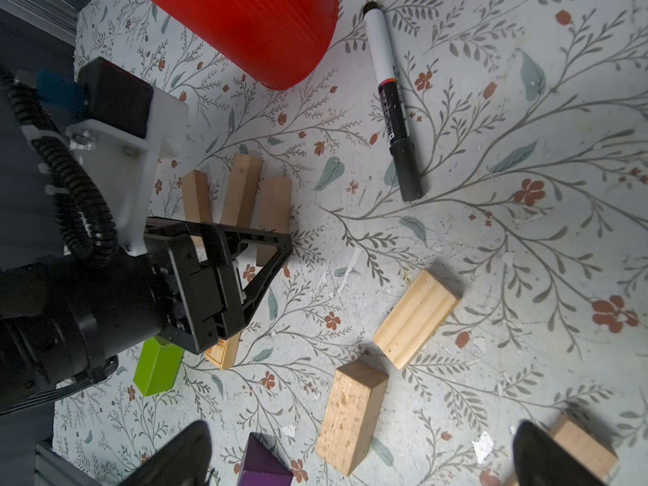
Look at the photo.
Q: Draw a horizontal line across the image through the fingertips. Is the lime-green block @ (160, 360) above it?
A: Yes
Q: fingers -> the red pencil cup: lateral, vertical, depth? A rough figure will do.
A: Left 6 cm / up 13 cm / forward 22 cm
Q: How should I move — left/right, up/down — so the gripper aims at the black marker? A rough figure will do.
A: Right 2 cm / up 9 cm
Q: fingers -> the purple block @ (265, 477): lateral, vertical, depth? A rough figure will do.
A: Left 8 cm / down 17 cm / forward 9 cm
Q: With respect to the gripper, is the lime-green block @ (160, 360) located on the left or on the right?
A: Left
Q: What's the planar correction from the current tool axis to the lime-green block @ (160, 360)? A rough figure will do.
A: Left 21 cm / down 14 cm
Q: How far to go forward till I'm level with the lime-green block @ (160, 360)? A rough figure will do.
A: ~18 cm
